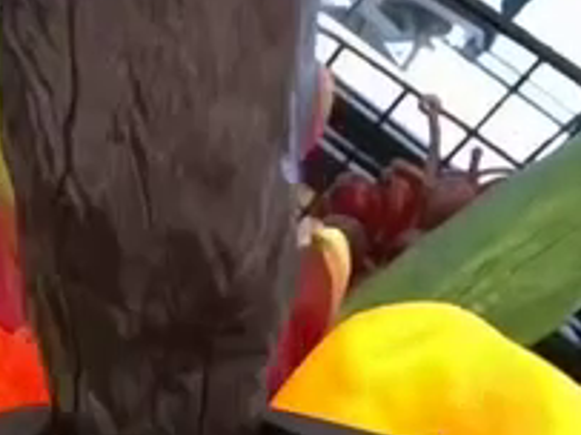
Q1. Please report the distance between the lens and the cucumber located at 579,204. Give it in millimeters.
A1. 283 millimeters

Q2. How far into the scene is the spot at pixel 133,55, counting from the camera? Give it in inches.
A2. 3.1 inches

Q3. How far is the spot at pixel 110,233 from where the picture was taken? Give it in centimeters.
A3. 8.3 centimeters

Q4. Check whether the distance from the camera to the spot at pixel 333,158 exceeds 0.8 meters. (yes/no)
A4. no

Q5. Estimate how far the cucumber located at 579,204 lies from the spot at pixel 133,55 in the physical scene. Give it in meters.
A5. 0.224 meters

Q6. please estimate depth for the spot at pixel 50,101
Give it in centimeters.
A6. 8.0 centimeters

